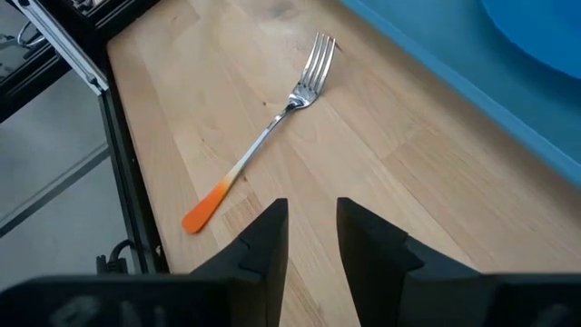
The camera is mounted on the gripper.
[request] What is the Euclidean distance between pixel (380, 67) and the fork seen at (263, 135)? I need it in centimetres. A rough figure will do.
[reply] 12 centimetres
[request] What distance separates pixel (279, 42) from the camera? I need it in centimetres. A rough figure will do.
[reply] 31 centimetres
[request] Depth reading at pixel (442, 111)? I need it in centimetres. A rough figure will do.
[reply] 21 centimetres
[request] Pixel (380, 67) is how far from the camera? I need it in centimetres. A rough figure will do.
[reply] 25 centimetres
[request] what is distance of the fork seen at (263, 135) to the camera
I need it in centimetres. A rough figure will do.
[reply] 26 centimetres
[request] Judging from the image, how far is pixel (24, 90) from pixel (212, 206)? I need it in centimetres. A rough figure will do.
[reply] 42 centimetres
